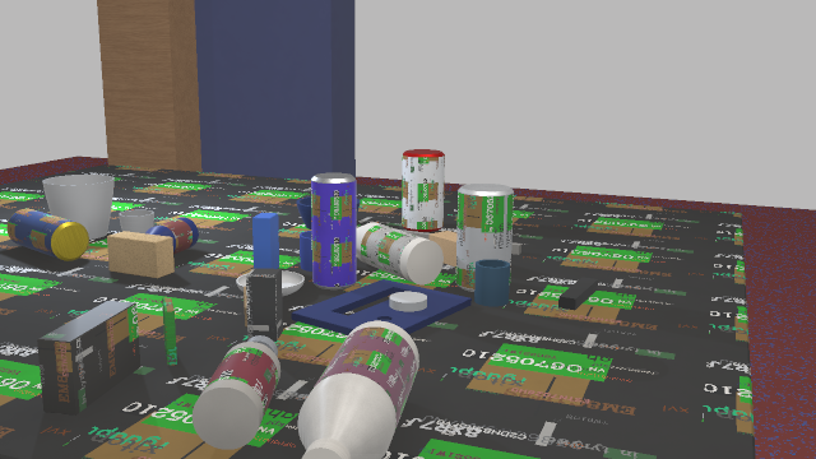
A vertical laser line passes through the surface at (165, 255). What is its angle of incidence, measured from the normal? 90°.
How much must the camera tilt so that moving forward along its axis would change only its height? 77°.
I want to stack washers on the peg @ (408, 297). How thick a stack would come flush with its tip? 1 cm.
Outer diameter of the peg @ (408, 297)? 4 cm.
